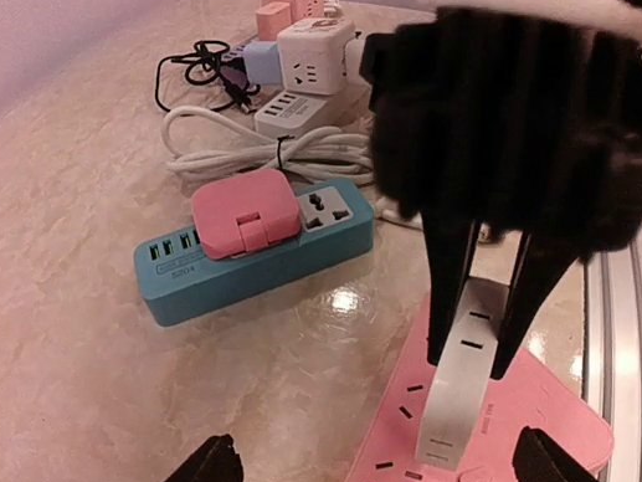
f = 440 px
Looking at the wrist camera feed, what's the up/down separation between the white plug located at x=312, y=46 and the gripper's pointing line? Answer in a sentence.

Go 3.2 inches up.

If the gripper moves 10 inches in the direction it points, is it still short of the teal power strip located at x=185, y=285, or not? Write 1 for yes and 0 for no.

0

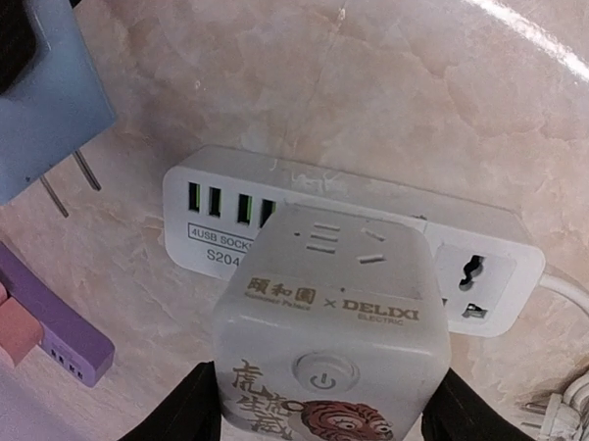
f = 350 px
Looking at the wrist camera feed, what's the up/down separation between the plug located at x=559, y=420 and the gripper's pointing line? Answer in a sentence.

Go 4.0 inches down.

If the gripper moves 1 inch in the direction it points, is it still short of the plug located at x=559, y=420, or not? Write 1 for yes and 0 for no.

0

